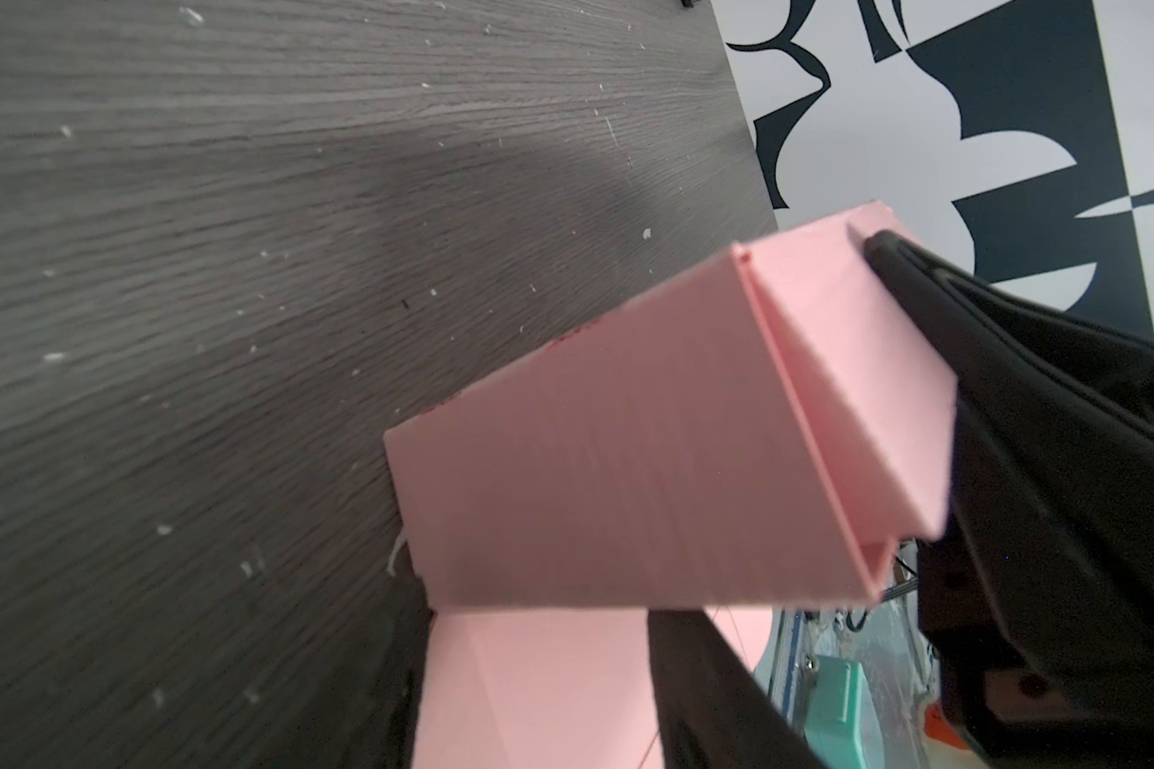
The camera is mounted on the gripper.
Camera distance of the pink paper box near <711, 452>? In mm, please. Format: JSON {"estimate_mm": 71}
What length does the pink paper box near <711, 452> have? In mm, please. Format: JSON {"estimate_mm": 122}
